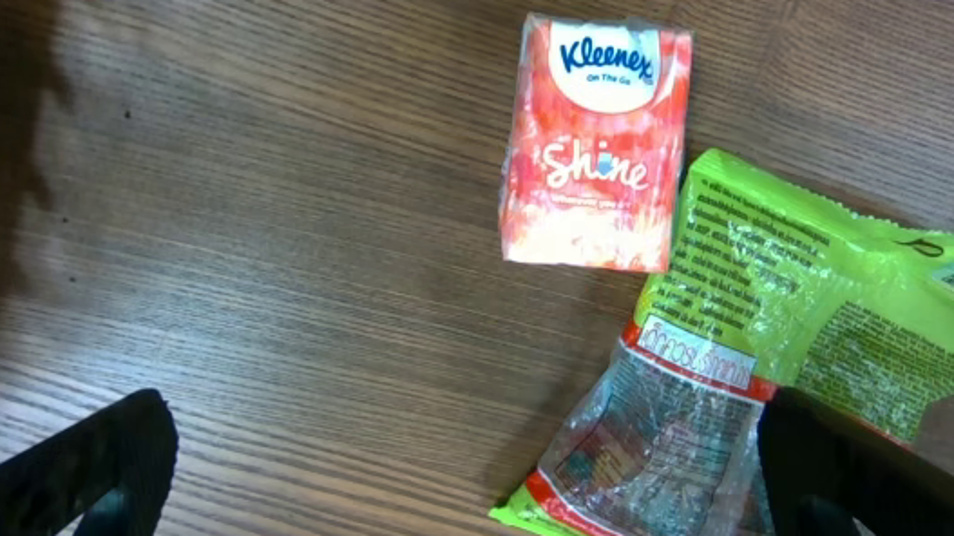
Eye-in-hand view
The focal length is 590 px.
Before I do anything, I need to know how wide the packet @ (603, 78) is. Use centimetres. 5.1 cm
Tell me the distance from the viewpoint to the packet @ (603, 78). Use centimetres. 17.0 cm
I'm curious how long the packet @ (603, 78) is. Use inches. 2.9 in
